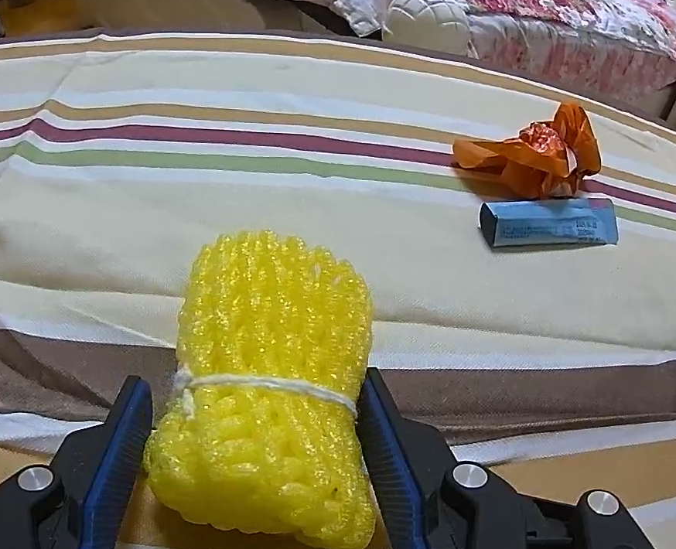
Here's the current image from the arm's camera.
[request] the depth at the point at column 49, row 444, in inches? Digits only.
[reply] 4
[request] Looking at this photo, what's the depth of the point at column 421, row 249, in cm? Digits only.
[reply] 19
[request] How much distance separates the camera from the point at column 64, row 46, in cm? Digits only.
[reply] 26
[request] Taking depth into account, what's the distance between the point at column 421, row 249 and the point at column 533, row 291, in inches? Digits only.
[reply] 2
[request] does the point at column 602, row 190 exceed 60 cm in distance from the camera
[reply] No.
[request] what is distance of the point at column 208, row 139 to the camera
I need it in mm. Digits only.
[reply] 207
